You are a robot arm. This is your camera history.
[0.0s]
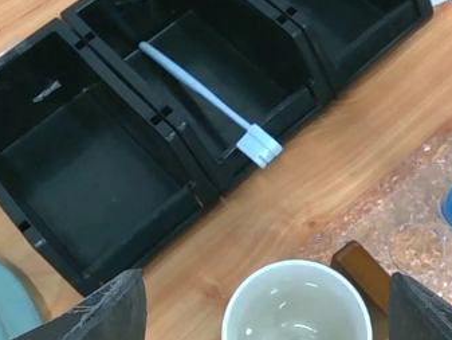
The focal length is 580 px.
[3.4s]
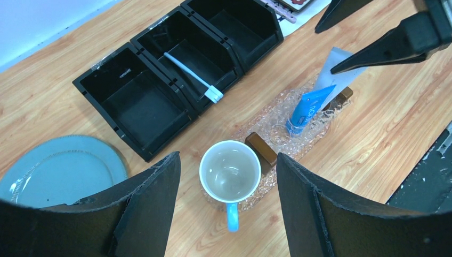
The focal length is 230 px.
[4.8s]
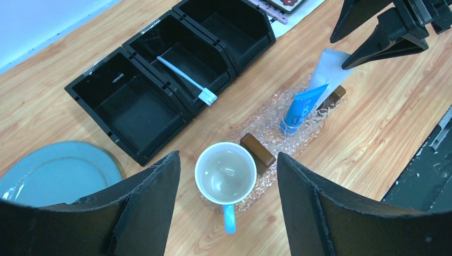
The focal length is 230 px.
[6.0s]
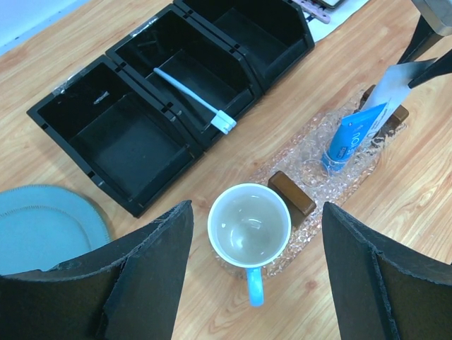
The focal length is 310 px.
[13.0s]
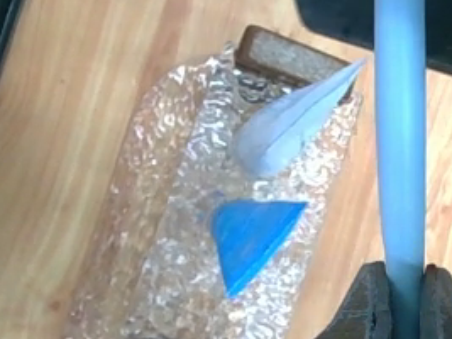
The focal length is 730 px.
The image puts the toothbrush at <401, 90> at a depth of 4.9 inches.
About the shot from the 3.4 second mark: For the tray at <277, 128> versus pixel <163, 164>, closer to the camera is pixel <163, 164>.
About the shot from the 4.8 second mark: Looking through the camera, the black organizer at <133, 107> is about 17.9 inches away.
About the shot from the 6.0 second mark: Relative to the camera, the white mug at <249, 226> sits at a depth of 15.2 inches.
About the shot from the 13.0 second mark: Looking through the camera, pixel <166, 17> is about 17.6 inches away.
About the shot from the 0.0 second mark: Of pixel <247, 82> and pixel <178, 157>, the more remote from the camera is pixel <247, 82>.
